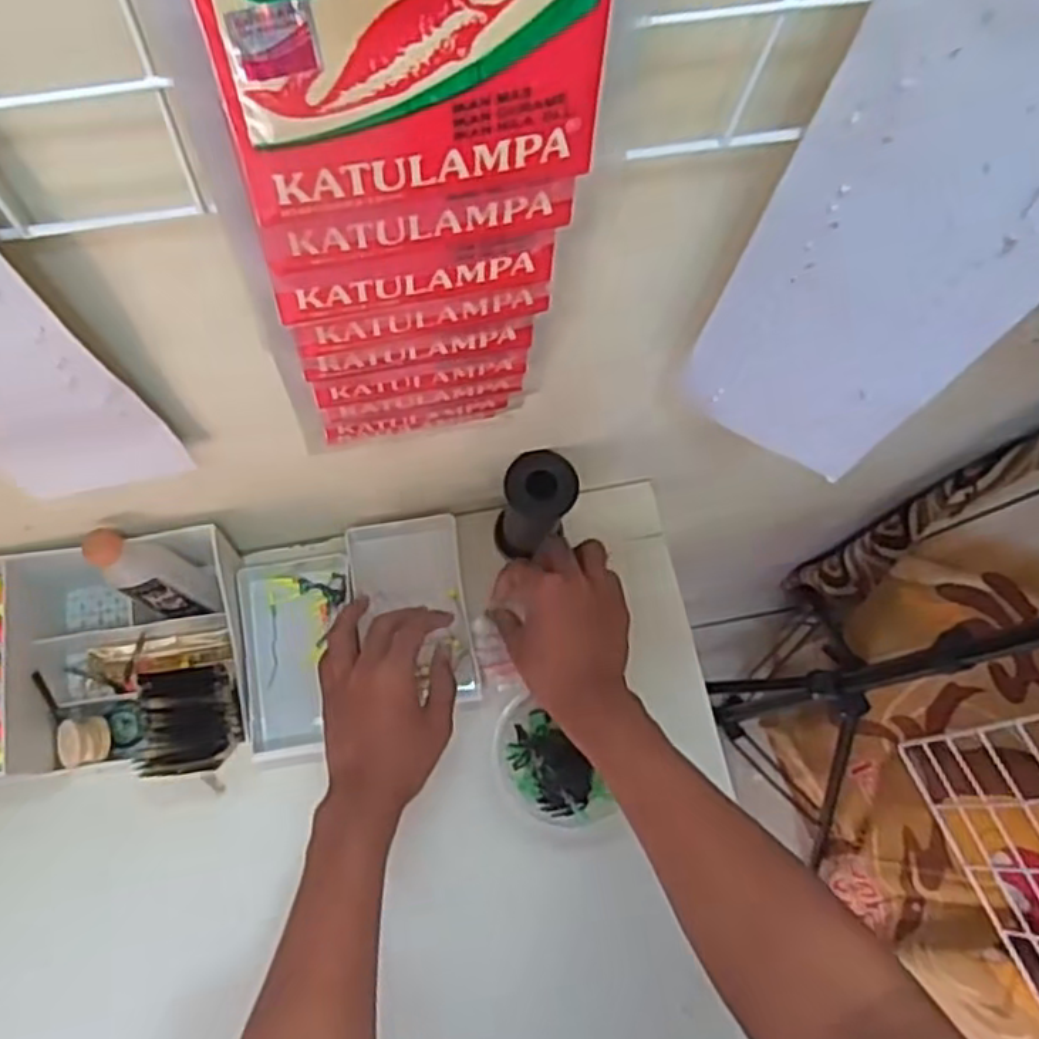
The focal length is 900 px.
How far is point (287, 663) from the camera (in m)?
0.678
